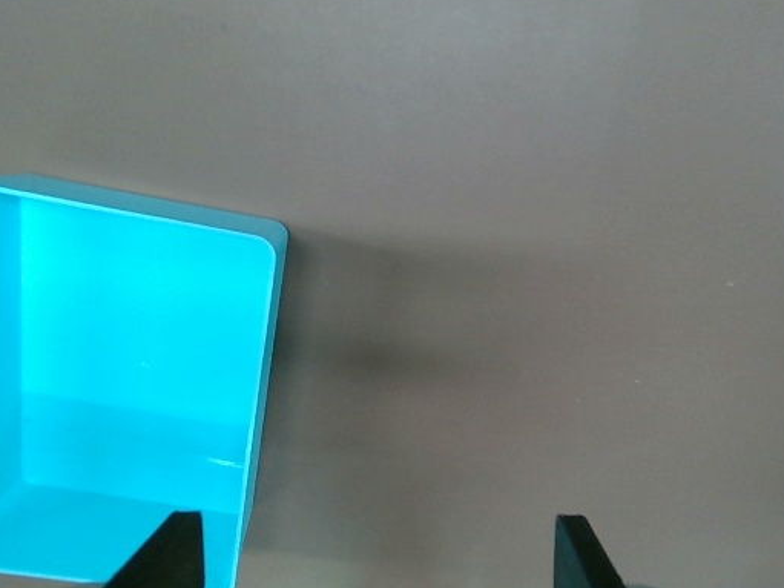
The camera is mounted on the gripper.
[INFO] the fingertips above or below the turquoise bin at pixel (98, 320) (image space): below
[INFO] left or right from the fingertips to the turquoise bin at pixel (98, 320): left
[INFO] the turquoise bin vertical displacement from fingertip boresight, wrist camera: up: 0.6 inches
